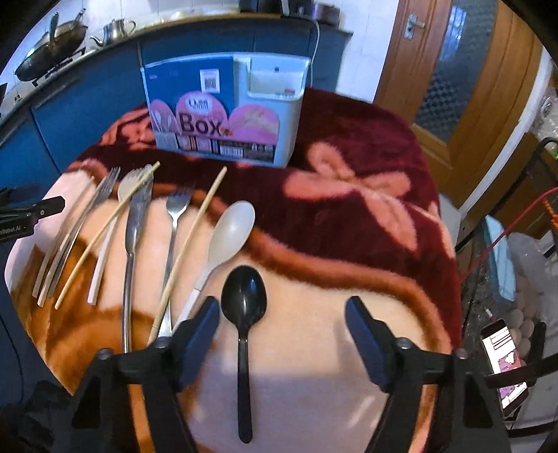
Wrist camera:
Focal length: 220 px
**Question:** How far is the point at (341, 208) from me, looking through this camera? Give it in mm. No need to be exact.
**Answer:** Maybe 197 mm.

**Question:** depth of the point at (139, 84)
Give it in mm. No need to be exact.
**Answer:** That's 487 mm.

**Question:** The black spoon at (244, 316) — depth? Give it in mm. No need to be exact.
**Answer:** Approximately 126 mm.

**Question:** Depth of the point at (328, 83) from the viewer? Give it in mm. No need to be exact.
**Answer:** 1215 mm or so.

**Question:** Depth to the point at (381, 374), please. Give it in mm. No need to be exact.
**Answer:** It's about 59 mm away.

